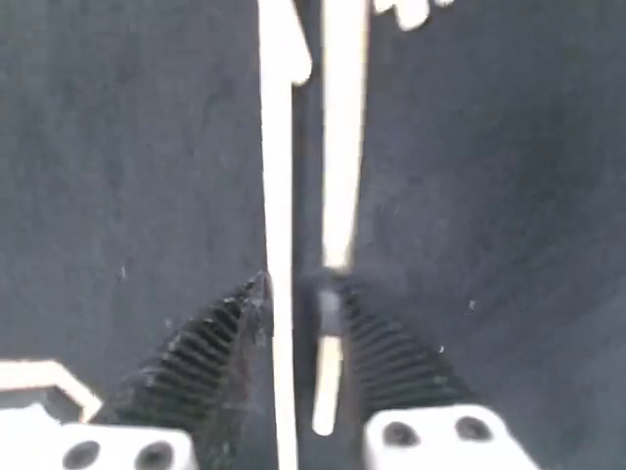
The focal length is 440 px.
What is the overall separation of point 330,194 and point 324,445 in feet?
0.298

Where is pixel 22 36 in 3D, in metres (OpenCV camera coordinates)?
(-0.065, -0.044, 0.101)

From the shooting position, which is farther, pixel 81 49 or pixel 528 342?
pixel 528 342

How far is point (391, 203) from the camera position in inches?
4.85

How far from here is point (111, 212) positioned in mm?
120

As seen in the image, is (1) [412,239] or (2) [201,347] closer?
(2) [201,347]

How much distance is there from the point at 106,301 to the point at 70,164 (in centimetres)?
4.1

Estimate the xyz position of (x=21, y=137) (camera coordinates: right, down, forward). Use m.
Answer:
(-0.071, -0.022, 0.110)

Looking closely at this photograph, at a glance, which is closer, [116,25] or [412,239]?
[116,25]

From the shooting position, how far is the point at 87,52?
0.104 metres

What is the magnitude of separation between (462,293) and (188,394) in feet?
0.283

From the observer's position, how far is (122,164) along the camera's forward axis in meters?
0.115

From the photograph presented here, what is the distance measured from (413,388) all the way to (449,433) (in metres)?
0.015

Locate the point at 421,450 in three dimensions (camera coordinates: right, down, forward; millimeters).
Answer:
(18, 36, 73)

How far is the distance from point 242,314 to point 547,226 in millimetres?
91

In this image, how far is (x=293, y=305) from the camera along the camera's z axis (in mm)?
130

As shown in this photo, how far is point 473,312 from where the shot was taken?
13.9 centimetres

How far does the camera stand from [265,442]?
0.152 m

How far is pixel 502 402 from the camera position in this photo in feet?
0.504

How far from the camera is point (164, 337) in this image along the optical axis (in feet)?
0.446
